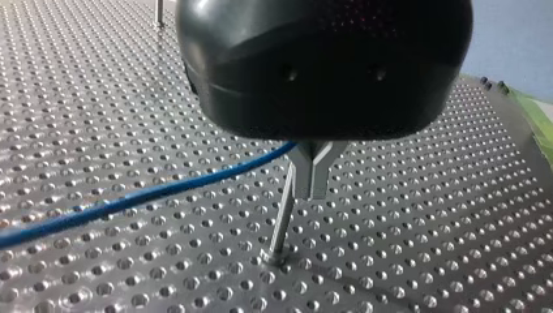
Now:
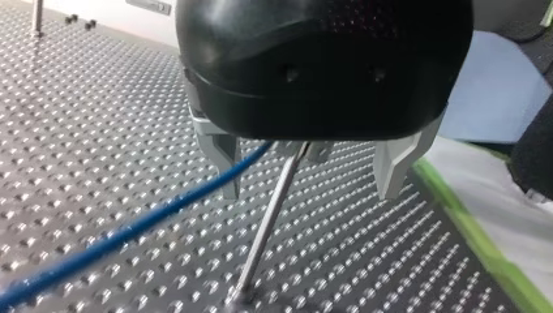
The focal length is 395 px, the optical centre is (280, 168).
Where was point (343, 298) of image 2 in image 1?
[392, 277]
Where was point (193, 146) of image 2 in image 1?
hidden
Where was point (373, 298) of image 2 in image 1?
[431, 283]
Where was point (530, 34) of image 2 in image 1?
out of view
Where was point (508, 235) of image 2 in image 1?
out of view
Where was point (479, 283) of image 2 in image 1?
out of view
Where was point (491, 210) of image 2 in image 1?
out of view
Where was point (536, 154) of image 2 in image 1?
out of view
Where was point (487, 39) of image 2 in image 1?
out of view
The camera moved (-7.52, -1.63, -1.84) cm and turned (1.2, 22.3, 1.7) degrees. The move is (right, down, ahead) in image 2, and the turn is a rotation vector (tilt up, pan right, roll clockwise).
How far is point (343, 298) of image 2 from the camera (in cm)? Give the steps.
Same point in image 1: (392, 277)
Lens distortion: small
With the camera's turn undone = (392, 277) rotated by (-1.2, -22.3, -1.7) degrees = (239, 281)
Shift in x = 239 - 343 = -104 px
Pixels from centre = 239 - 280 = -41 px
Depth = (focal length * move right - pixels from centre * move ahead) / shift = (395 * (-7.52) - (-41) * (-1.84)) / (-104) = (-2970.4 - 75.44) / (-104) = -3045.84 / (-104) = 29.3 cm
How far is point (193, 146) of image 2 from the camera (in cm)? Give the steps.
Same point in image 1: hidden, so can't triangulate
Depth by eye ~ 40.7 cm
